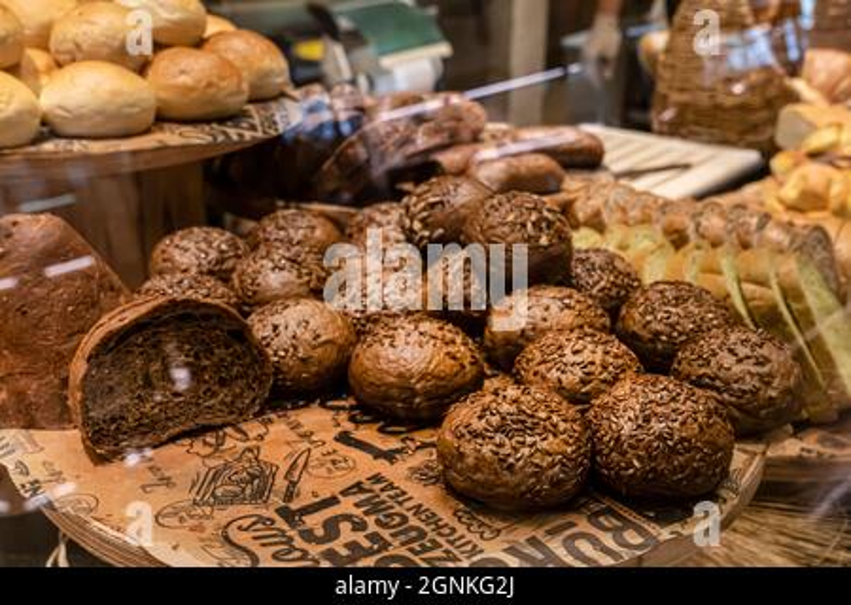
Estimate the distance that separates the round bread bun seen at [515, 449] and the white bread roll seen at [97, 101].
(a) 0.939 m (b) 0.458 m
b
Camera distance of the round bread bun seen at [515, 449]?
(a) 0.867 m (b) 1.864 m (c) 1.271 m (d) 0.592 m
a
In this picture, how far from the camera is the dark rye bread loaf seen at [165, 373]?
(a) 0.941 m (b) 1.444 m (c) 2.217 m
a
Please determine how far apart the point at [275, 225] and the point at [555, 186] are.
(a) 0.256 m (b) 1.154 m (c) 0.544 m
a
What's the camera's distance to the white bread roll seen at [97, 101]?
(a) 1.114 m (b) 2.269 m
a
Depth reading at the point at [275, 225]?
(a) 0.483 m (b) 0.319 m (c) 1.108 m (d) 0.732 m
c
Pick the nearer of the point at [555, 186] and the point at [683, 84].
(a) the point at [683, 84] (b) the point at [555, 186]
b
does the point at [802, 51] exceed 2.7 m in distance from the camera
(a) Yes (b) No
b
